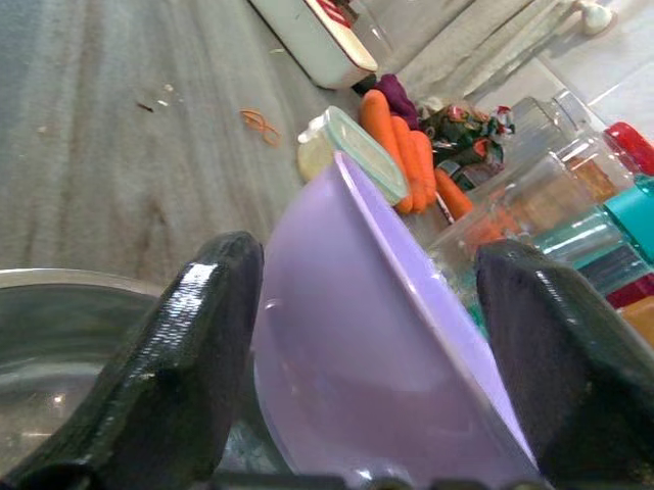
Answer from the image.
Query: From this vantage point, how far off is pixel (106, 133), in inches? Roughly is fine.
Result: Roughly 8 inches from the viewpoint.
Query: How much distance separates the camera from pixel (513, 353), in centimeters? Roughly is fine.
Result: It's about 8 centimeters away.
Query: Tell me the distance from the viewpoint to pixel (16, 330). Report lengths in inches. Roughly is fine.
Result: About 4 inches from the camera.
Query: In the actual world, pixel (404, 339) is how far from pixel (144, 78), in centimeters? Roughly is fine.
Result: About 23 centimeters, straight-line.
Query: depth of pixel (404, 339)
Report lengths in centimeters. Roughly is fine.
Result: Looks like 10 centimeters.
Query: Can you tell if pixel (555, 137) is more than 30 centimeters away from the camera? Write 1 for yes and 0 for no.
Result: 1
